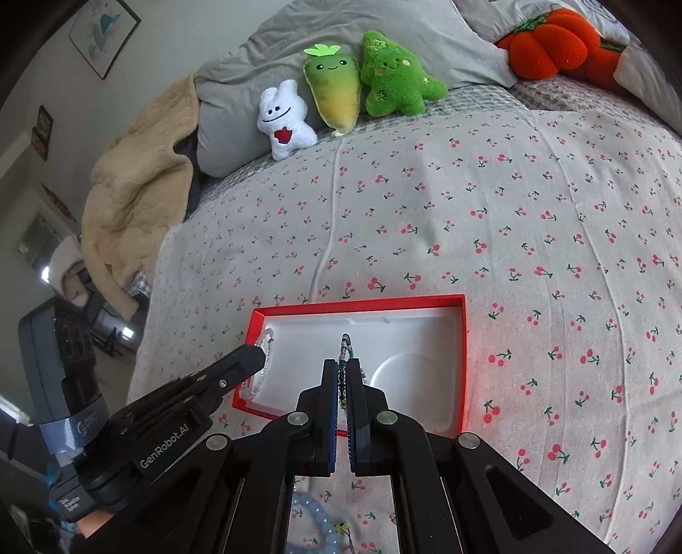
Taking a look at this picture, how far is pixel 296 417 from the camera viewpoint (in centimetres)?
7.8

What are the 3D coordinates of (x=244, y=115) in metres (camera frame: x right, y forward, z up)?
(-0.248, 0.509, 0.464)

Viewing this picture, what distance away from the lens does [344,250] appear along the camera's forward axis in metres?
0.29

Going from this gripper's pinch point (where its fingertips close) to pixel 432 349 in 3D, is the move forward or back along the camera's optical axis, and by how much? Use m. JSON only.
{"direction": "forward", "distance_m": 0.035}

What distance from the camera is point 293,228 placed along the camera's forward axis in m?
0.35

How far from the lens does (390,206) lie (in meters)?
0.29

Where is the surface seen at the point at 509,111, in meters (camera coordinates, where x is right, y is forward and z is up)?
(0.242, 0.249, 0.273)

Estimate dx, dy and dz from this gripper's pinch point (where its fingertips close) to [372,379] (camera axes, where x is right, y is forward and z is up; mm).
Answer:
(20, 48, -19)

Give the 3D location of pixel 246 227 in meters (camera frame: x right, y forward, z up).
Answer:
(-0.159, 0.403, 0.120)

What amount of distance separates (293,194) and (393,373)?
307 millimetres

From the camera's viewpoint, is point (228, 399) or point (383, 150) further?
point (383, 150)

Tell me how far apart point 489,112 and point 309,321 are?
0.38 metres

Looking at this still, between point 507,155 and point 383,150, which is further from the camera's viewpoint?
point 383,150

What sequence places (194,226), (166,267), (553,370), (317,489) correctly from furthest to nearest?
(166,267) > (194,226) > (317,489) > (553,370)

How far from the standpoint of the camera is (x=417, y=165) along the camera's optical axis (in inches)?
10.85

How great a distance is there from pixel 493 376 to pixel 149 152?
3.623 feet

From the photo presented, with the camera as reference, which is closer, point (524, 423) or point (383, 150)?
point (524, 423)

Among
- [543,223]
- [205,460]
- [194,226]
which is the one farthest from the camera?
[194,226]

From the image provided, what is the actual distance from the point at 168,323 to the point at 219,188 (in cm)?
45.6

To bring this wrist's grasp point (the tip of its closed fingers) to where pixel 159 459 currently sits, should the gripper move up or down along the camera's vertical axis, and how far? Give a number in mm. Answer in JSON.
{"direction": "down", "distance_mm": 29}

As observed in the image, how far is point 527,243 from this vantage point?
0.656ft

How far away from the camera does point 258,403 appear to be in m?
0.20

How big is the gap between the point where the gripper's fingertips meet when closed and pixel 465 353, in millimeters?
70

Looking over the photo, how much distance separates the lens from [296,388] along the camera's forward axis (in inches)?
7.86

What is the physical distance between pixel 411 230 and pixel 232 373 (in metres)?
0.22

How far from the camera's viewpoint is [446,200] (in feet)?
0.82

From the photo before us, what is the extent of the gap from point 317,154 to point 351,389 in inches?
15.59
